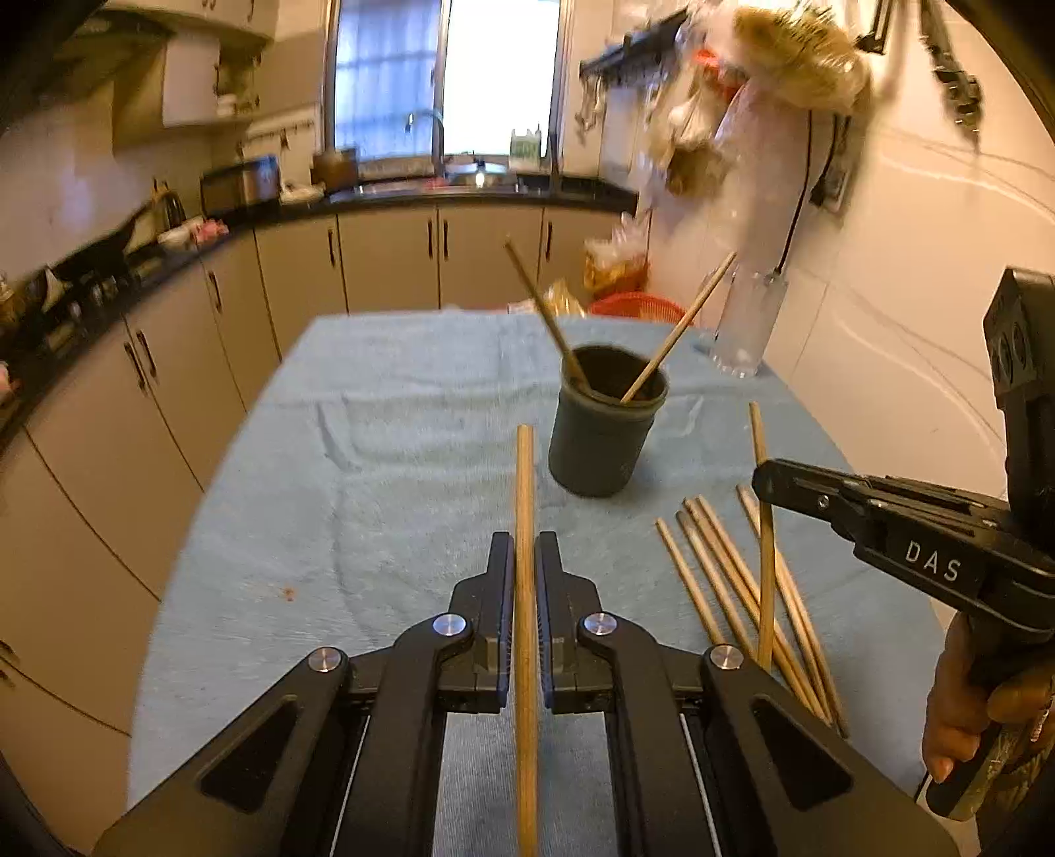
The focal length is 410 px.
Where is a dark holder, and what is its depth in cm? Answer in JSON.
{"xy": [599, 436], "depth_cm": 29.0}
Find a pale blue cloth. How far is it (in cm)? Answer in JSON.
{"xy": [361, 492], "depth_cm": 31.4}
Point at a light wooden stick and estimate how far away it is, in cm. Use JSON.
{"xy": [716, 278], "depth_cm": 27.4}
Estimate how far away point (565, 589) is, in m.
0.090
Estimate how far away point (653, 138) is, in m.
0.880
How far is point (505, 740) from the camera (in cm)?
18.4
